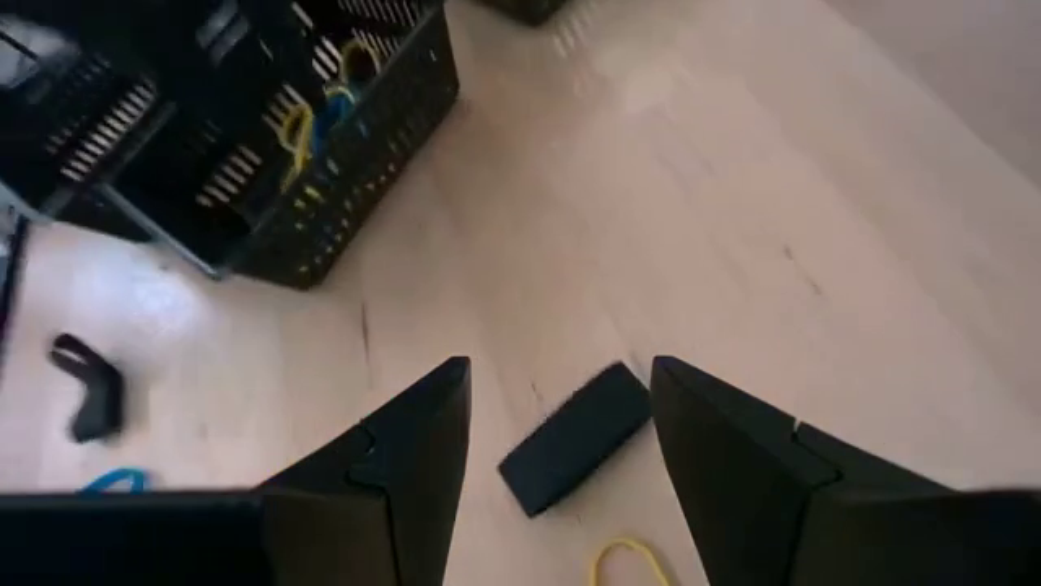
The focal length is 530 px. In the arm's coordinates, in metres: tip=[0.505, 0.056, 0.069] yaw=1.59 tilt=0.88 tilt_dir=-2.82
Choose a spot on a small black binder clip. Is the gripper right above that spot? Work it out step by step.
Small black binder clip: at (573, 438)
Going straight down, the gripper lands at: (624, 438)
Error right in the image ≈ -0.015 m
Error up in the image ≈ 0.001 m
Image right, in the arm's axes = (cos(yaw), sin(yaw)) = (cos(1.59), sin(1.59)) = (-0.019, 1.000)
Image up, in the arm's axes = (-sin(yaw), cos(yaw)) = (-1.000, -0.019)
Move = error right × image right + error up × image up = -0.015 × (-0.019, 1.000) + 0.001 × (-1.000, -0.019) = (-0.001, -0.015) m
Goal = tip + move = (0.505, 0.056) + (-0.001, -0.015) = (0.504, 0.041) m
Length of the move = √((-0.001)² + (-0.015)²) = 0.015 m
Lined up (within 0.02 m)? 0.015 < 0.02, so yes
